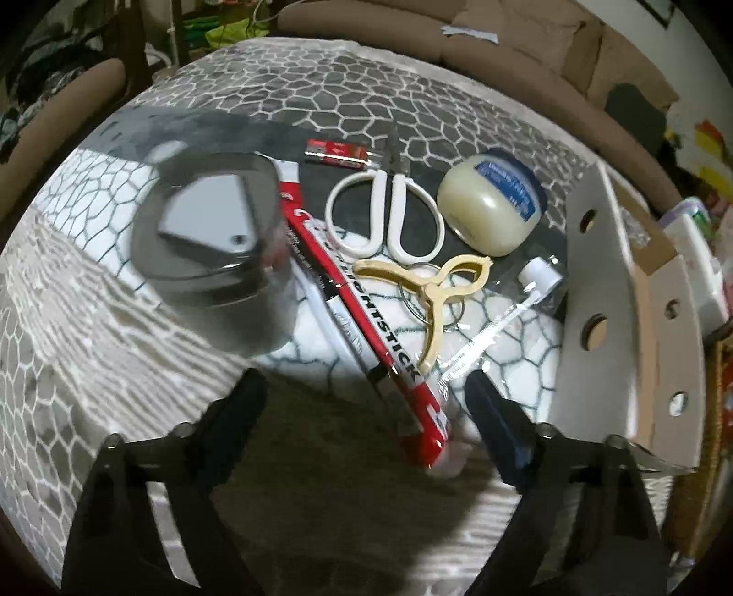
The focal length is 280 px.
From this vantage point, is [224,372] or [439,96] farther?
[439,96]

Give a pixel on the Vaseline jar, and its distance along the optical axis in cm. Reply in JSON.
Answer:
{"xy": [493, 206], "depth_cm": 15.3}

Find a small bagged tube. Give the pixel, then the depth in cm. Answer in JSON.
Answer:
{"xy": [518, 298], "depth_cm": 17.2}

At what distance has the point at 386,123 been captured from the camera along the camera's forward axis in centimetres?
23.5

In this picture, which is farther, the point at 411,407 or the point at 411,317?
the point at 411,317

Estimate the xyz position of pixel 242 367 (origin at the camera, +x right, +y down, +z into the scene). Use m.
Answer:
(-0.061, 0.036, 0.128)

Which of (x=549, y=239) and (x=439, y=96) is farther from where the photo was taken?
(x=439, y=96)

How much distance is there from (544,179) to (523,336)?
20.3 cm

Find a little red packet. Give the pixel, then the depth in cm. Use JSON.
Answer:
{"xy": [337, 154], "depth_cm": 19.0}

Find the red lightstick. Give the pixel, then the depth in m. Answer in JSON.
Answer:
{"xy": [367, 321], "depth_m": 0.128}

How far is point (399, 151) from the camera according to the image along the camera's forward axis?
0.21 m

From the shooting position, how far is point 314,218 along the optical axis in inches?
6.77

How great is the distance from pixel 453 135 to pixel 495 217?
0.493 ft

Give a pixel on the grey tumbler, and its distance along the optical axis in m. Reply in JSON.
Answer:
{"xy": [216, 257], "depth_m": 0.066}

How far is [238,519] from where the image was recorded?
9.4cm

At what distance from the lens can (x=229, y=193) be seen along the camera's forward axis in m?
0.07

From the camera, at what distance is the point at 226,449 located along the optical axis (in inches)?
2.84

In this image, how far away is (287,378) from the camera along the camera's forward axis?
0.425 ft

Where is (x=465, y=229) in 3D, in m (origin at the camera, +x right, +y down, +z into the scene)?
(0.065, -0.043, 0.172)

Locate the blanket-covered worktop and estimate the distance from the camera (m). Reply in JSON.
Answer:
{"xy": [412, 115], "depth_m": 0.251}

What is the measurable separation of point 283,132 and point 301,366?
194 millimetres

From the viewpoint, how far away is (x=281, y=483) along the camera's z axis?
10.7cm

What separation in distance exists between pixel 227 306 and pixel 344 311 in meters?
0.06
